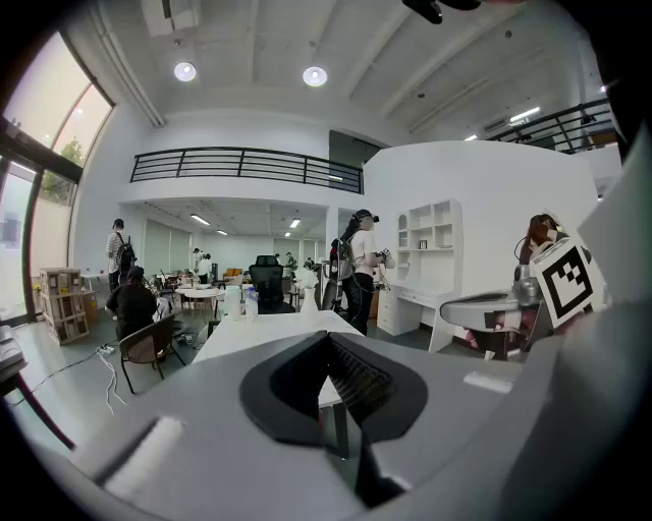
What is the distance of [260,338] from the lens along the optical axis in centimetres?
61.7

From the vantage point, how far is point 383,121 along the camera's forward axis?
3.730 m

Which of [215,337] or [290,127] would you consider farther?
[290,127]

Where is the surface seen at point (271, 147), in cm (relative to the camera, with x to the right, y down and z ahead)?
(-130.3, -271.4, 317.7)

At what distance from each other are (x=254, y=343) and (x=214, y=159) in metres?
4.071

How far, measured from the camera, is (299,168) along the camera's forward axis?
346.3 cm

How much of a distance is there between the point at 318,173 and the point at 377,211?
1790mm

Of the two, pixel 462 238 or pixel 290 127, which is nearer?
pixel 462 238

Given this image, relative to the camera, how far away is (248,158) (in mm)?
3001

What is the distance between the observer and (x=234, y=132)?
2805 millimetres

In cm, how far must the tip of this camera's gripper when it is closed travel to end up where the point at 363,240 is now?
140.2

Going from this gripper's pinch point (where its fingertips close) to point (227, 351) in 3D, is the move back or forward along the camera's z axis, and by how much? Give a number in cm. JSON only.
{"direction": "forward", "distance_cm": 36.7}

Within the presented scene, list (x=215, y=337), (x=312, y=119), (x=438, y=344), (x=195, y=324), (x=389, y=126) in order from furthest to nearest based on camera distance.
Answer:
(x=389, y=126) → (x=312, y=119) → (x=195, y=324) → (x=438, y=344) → (x=215, y=337)

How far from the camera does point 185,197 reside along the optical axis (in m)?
2.519

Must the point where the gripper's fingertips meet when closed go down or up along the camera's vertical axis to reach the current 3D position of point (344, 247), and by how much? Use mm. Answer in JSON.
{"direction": "up", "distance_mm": 150}

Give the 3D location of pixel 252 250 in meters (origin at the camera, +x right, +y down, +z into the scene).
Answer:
(-2.777, -0.252, 5.553)

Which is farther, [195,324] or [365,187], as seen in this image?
[365,187]

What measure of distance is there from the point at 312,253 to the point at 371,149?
4.288m

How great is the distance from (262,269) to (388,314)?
2033 mm

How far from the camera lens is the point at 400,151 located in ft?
8.338

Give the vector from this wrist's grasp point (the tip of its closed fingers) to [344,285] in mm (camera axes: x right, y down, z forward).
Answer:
(195, 230, 1412)

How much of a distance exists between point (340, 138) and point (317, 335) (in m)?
5.381

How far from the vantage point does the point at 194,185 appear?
2538mm

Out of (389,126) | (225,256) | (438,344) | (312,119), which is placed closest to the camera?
(438,344)

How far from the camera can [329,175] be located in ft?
12.296

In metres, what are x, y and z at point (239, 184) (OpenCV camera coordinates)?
(-1.828, -1.574, 2.887)

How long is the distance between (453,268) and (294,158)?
156.37 inches
